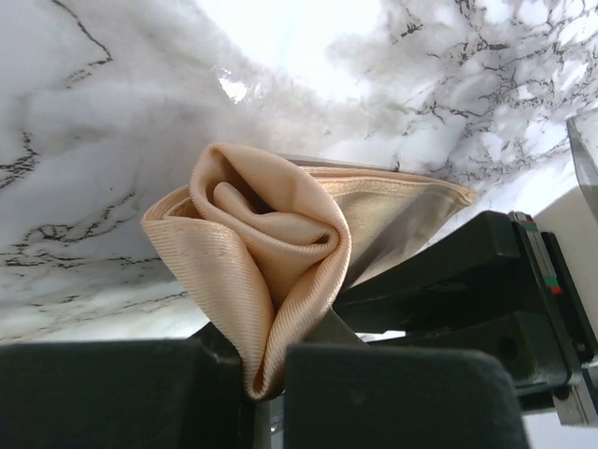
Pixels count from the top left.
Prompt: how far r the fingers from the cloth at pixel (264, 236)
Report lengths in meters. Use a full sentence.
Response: The gap between the jaw tips and the cloth at pixel (264, 236) is about 0.061 meters.

